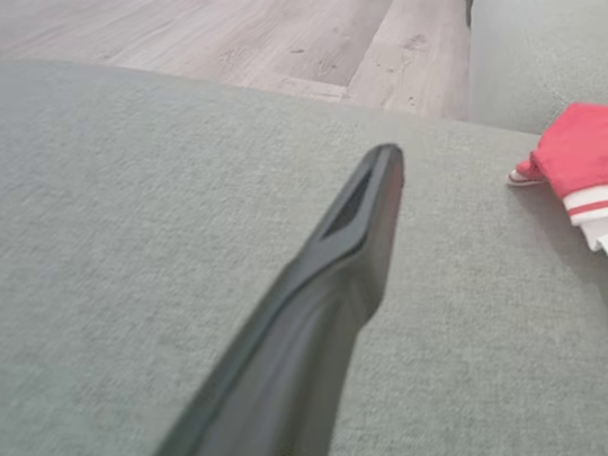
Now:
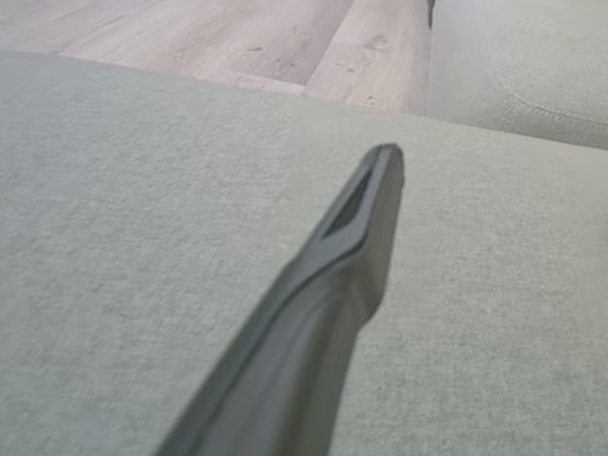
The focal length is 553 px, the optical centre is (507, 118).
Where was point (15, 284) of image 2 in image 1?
[69, 312]
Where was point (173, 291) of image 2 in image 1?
[229, 318]
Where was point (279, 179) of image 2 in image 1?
[332, 194]
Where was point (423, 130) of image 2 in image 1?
[475, 138]
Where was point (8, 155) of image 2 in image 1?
[61, 172]
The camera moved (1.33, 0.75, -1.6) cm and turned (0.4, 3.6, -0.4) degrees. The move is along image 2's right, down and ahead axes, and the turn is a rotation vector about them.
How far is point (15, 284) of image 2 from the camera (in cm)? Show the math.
Same point in image 1: (69, 312)
Lens distortion: too large to triangulate
Depth by eye ~ 19.1 cm
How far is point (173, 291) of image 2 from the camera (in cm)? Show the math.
Same point in image 1: (229, 318)
Lens distortion: small
With the camera's turn undone = (229, 318) rotated by (-0.4, -3.6, 0.4) degrees = (182, 327)
Parallax in y = 327 - 291 = 36 px
Pixels from centre = 327 - 118 = 209 px
Depth = (focal length * move down - pixels from centre * move ahead) / parallax = (553 * 0.75 - 209 * (-1.6)) / 36 = (414.75 - (-334.4)) / 36 = 749.15 / 36 = 20.8 cm
